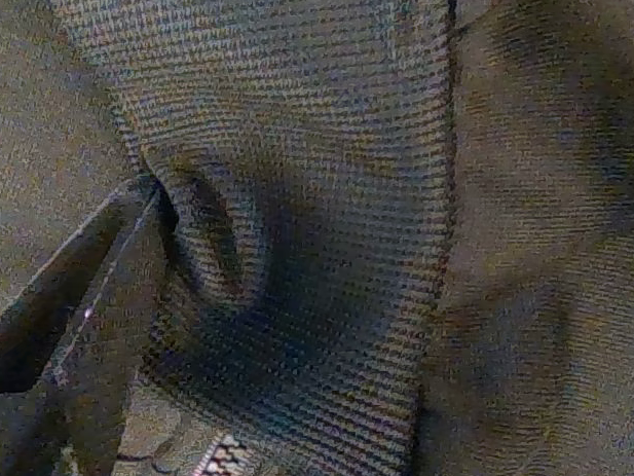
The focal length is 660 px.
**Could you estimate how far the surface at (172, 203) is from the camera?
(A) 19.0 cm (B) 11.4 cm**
(B) 11.4 cm

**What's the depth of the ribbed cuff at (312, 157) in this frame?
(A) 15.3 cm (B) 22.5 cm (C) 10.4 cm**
(C) 10.4 cm

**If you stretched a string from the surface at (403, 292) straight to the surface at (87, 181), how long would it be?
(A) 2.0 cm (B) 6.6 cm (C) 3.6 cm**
(B) 6.6 cm

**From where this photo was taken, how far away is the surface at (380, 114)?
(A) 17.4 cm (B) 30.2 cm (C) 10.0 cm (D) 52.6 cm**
(C) 10.0 cm

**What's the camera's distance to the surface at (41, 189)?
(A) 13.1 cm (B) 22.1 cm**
(A) 13.1 cm

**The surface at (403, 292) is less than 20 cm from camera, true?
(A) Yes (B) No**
(A) Yes

